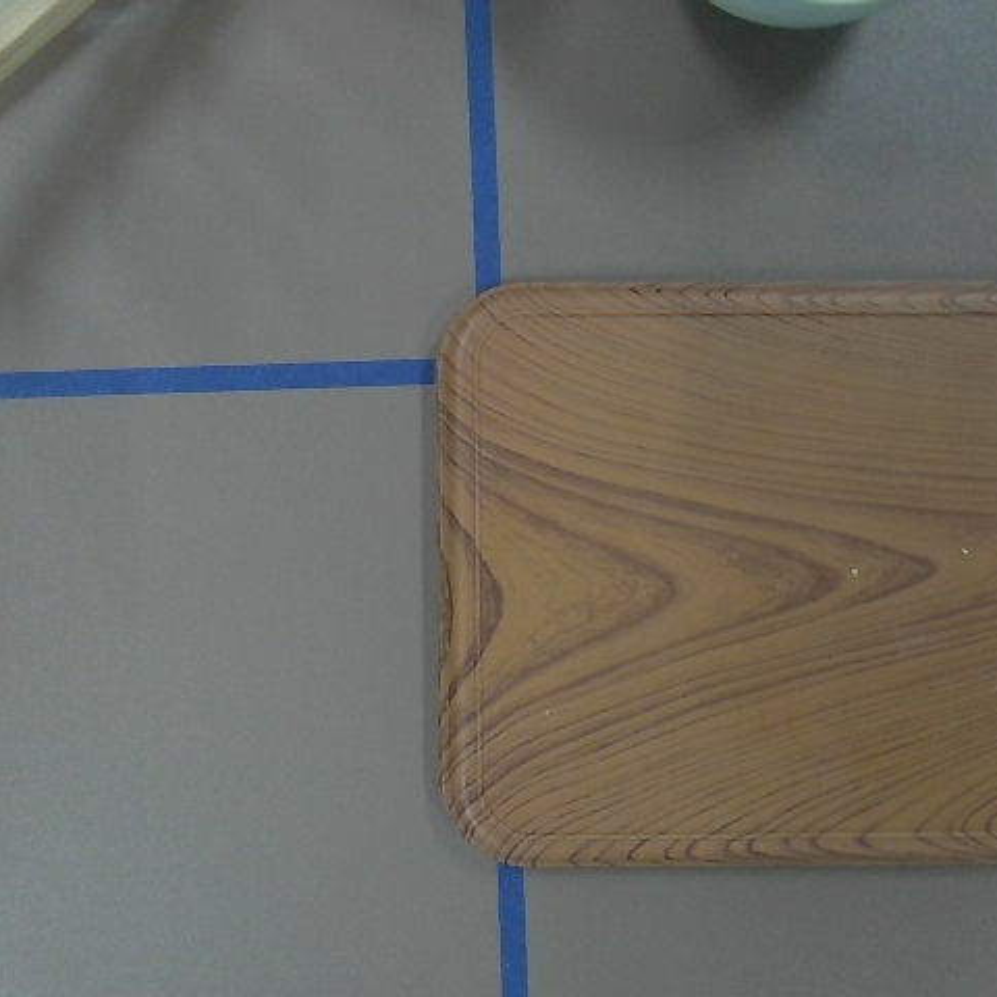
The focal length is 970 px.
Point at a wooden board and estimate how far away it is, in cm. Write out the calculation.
Location: (750, 539)
Opposite edges: (749, 287), (749, 863)
Apparent span = 863 - 287 = 576 px
Real span: about 21.4 cm
Distance from the camera = focal length * real span / apparent span = 970 * 21.4 / 576 = 36.0 cm
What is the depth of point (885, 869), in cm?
36.2
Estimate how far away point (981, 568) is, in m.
0.359
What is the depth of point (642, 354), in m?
0.362
